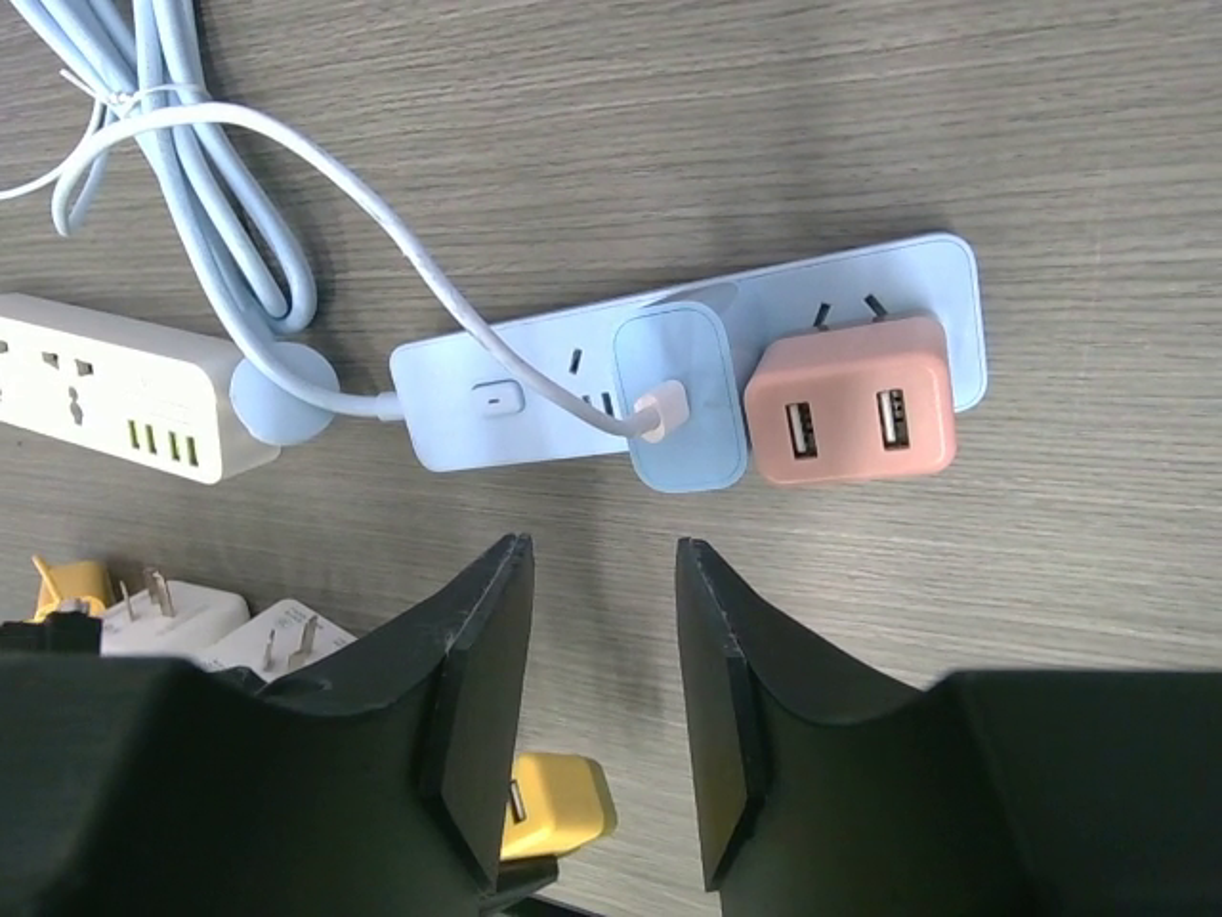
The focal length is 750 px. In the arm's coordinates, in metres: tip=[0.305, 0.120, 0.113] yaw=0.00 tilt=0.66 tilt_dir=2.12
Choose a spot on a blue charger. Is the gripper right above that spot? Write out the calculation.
Blue charger: pixel (684, 398)
Spot straight below the gripper: (647, 500)
Gap right in the picture ~ 0.009 m
Gap up in the picture ~ 0.026 m
Picture right, in the arm's axes = (cos(yaw), sin(yaw)) = (cos(0.00), sin(0.00)) = (1.000, 0.000)
Picture up, in the arm's axes = (-sin(yaw), cos(yaw)) = (0.000, 1.000)
Move = gap right * picture right + gap up * picture up = 0.009 * (1.000, 0.000) + 0.026 * (0.000, 1.000) = (0.009, 0.026) m
New position = tip + move = (0.305, 0.120) + (0.009, 0.026) = (0.314, 0.146) m
Length of the move = sqrt(0.009**2 + 0.026**2) = 0.028 m
Lined up (within 0.02 m)? 0.028 >= 0.02, so no
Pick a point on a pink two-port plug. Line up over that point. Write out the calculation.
Pink two-port plug: pixel (850, 404)
Spot straight below the gripper: (647, 500)
Gap right in the picture ~ 0.043 m
Gap up in the picture ~ 0.028 m
Picture right, in the arm's axes = (cos(yaw), sin(yaw)) = (cos(0.00), sin(0.00)) = (1.000, 0.000)
Picture up, in the arm's axes = (-sin(yaw), cos(yaw)) = (0.000, 1.000)
Move = gap right * picture right + gap up * picture up = 0.043 * (1.000, 0.000) + 0.028 * (0.000, 1.000) = (0.043, 0.028) m
New position = tip + move = (0.305, 0.120) + (0.043, 0.028) = (0.348, 0.148) m
Length of the move = sqrt(0.043**2 + 0.028**2) = 0.051 m
Lined up to begin with (within 0.02 m)? 0.051 >= 0.02, so no
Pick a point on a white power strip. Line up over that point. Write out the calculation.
White power strip: pixel (105, 384)
Spot straight below the gripper: (647, 500)
Gap right in the picture ~ -0.241 m
Gap up in the picture ~ -0.003 m
Picture right, in the arm's axes = (cos(yaw), sin(yaw)) = (cos(0.00), sin(0.00)) = (1.000, 0.000)
Picture up, in the arm's axes = (-sin(yaw), cos(yaw)) = (0.000, 1.000)
Move = gap right * picture right + gap up * picture up = -0.241 * (1.000, 0.000) + (-0.003) * (0.000, 1.000) = (-0.241, -0.003) m
New position = tip + move = (0.305, 0.120) + (-0.241, -0.003) = (0.064, 0.117) m
Length of the move = sqrt((-0.241)**2 + (-0.003)**2) = 0.241 m
Lined up to begin with (within 0.02 m)? 0.241 >= 0.02, so no
